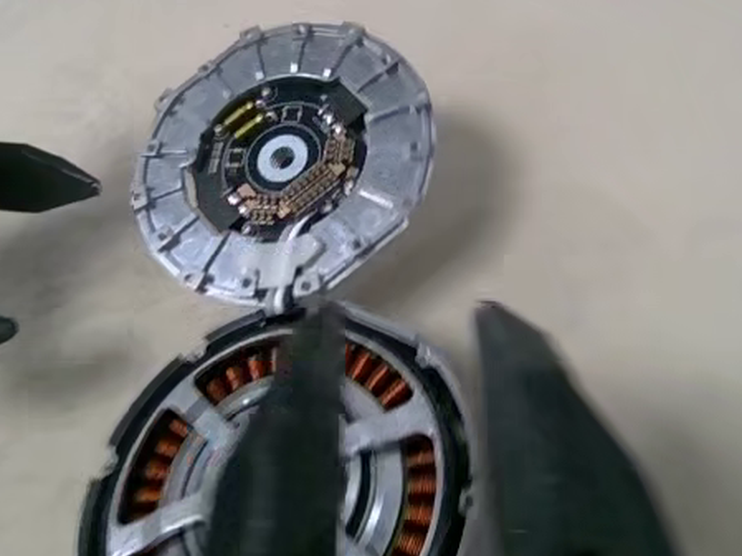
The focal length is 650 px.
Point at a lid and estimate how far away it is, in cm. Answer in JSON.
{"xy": [288, 158], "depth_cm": 17.3}
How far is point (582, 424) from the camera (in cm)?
7.2
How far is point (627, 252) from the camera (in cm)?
16.4
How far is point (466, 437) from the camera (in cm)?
12.6
